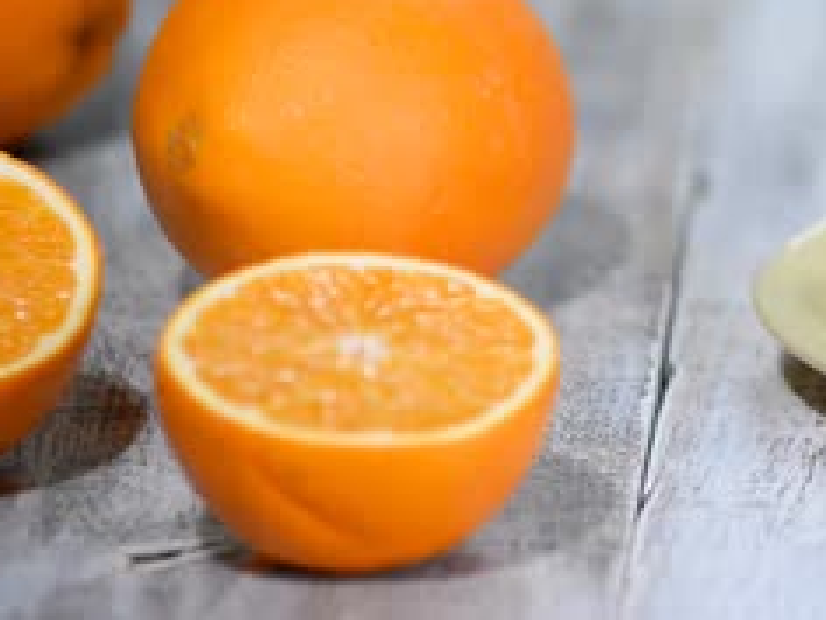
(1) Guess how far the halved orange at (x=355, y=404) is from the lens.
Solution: About 32.1in.
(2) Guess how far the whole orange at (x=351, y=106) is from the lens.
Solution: About 35.5in.
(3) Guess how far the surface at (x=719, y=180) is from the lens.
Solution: About 41.4in.
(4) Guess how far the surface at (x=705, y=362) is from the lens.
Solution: About 37.1in.
